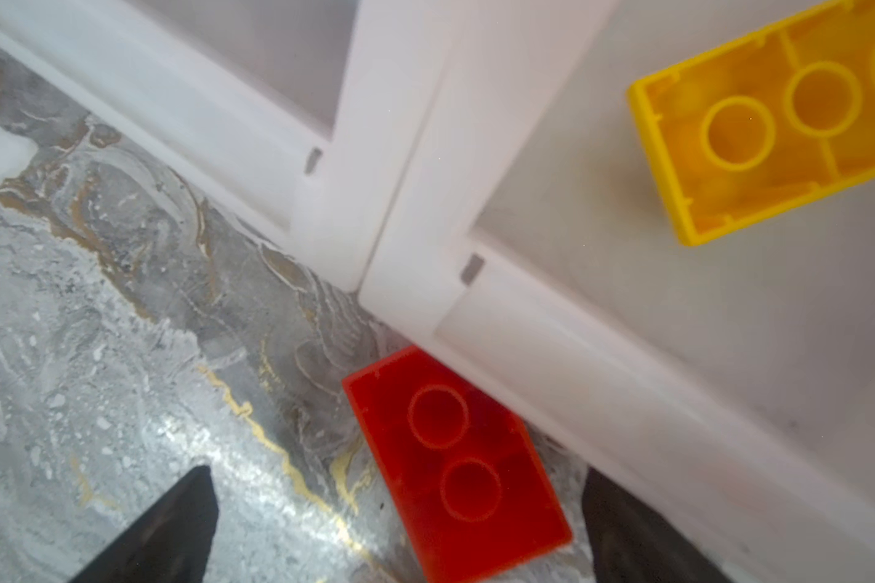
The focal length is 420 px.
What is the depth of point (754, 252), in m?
0.101
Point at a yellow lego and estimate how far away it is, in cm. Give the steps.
Pixel: (850, 90)
Edges: (799, 14), (867, 179)
Span in the image = sqrt((867 - 799)^2 + (179 - 14)^2) = 178 px
True span ≈ 3.1 cm
Distance = focal length * true span / span in the image = 420 * 3.1 / 178 = 7.3 cm
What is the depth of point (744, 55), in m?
0.080
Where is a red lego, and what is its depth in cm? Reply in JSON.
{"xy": [451, 444], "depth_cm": 8.9}
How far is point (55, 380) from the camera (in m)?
0.122
